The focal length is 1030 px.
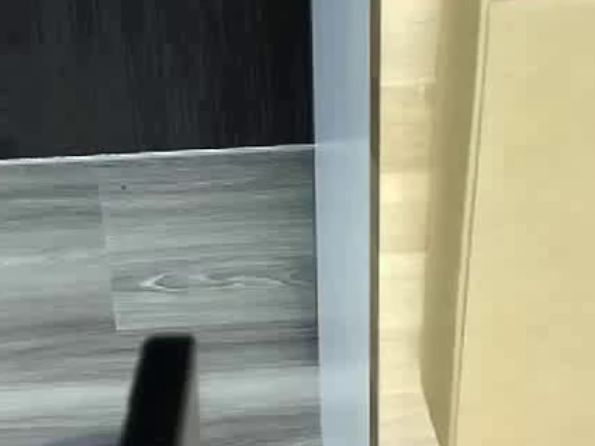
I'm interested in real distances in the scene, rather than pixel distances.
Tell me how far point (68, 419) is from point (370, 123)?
3.845 feet

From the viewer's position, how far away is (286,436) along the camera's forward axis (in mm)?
1588

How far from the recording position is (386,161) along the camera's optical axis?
1.594 ft

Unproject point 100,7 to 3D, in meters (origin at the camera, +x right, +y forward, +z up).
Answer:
(-0.247, 1.304, 0.269)

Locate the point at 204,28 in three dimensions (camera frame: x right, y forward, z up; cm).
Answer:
(-11.8, 132.2, 24.6)

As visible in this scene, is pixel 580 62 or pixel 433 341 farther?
pixel 433 341

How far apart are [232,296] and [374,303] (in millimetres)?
972

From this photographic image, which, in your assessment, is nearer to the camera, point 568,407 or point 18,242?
point 568,407

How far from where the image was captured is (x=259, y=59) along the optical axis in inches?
52.90

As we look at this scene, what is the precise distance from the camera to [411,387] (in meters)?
0.535

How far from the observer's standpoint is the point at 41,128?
4.462ft

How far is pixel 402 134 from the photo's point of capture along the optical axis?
0.479 m

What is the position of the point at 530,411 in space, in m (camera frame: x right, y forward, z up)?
(0.101, 0.445, -0.082)

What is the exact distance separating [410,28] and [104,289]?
107.0cm

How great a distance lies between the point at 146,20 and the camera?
1.314 meters

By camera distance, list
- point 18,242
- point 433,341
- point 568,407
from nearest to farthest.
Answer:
point 568,407 → point 433,341 → point 18,242

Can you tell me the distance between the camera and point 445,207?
0.450 meters

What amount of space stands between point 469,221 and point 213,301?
1.096 metres

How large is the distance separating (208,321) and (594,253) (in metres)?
1.114

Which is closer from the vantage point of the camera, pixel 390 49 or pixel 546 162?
pixel 546 162

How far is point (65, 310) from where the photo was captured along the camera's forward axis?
1474mm

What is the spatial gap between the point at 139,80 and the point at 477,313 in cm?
98.5

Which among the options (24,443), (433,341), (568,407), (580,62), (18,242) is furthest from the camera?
(24,443)
